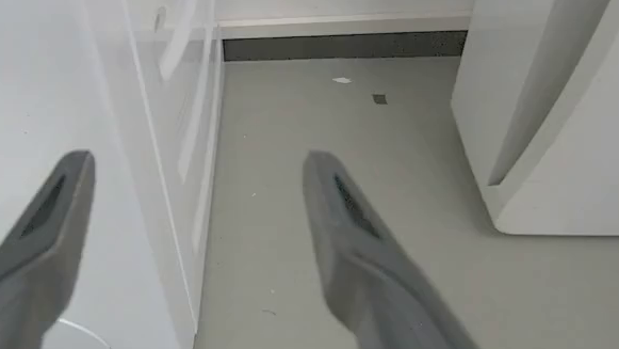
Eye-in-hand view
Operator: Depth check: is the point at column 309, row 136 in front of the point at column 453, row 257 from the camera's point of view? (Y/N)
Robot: N.
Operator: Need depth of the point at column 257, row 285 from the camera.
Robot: 559 millimetres.
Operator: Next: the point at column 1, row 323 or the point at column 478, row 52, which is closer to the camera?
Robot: The point at column 1, row 323.
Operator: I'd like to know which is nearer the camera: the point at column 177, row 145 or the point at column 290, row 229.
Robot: The point at column 177, row 145.
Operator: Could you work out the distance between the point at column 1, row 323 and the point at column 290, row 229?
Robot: 546 millimetres.
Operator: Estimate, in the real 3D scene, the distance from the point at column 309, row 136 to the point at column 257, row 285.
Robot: 235 millimetres.
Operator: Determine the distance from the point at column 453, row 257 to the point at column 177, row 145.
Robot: 340 millimetres.
